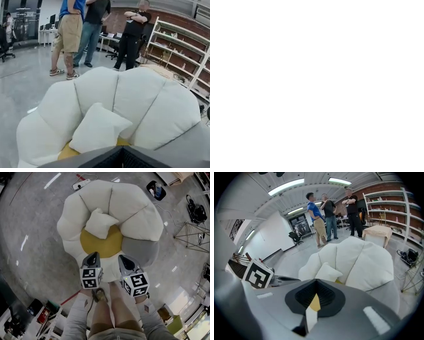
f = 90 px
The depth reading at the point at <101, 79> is 45.4 cm.
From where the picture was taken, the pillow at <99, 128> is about 30.6 cm away.
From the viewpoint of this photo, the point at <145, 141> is 30.9 cm away.
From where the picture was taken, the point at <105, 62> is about 267.6 cm away.
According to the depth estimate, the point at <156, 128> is 29.2 cm from the camera.
